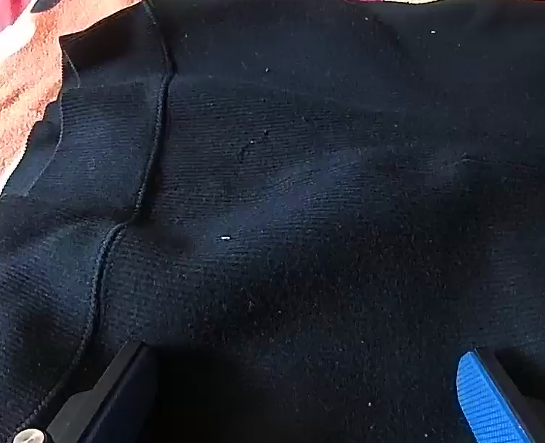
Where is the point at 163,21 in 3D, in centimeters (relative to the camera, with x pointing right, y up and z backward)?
(-5.6, 10.0, -20.4)

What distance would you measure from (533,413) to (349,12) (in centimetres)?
19.4

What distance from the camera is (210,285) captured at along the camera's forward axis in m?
0.116

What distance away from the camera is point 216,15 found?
203mm

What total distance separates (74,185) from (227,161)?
0.057 metres

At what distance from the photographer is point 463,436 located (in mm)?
92

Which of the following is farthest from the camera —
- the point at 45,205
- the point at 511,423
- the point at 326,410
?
the point at 45,205

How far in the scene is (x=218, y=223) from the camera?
0.137m

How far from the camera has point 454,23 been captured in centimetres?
19.7

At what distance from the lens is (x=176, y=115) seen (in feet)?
0.549

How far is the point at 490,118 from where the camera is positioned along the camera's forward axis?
0.166 m

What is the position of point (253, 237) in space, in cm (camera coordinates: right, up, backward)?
(-0.5, -0.4, -12.4)

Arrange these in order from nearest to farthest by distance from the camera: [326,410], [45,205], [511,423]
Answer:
1. [511,423]
2. [326,410]
3. [45,205]

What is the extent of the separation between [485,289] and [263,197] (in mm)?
73

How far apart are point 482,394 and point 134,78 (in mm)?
179

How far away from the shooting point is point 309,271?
0.391 feet

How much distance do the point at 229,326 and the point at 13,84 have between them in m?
0.217

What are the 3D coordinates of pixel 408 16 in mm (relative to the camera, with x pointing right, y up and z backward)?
(66, 105, -202)

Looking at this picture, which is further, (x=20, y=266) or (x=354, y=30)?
(x=354, y=30)

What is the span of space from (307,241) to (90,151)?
0.096m

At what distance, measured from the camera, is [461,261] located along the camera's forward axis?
0.122 meters

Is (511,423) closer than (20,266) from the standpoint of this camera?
Yes
